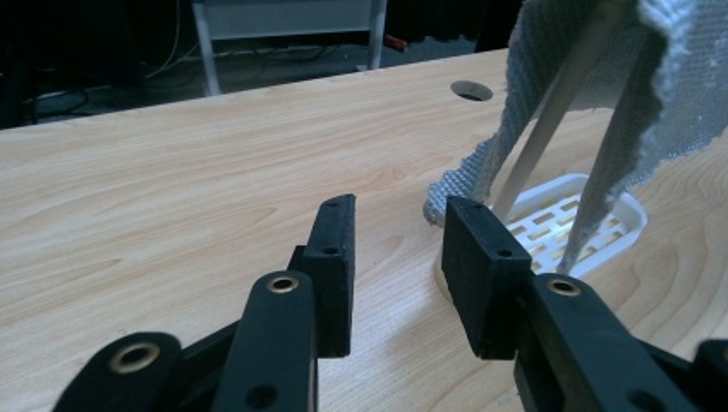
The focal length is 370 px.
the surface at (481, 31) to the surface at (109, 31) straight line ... 1273 mm
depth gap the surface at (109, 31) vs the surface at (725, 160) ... 818 mm
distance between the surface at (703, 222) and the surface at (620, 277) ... 119 mm
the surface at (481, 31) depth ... 1362 mm
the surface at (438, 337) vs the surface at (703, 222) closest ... The surface at (438, 337)
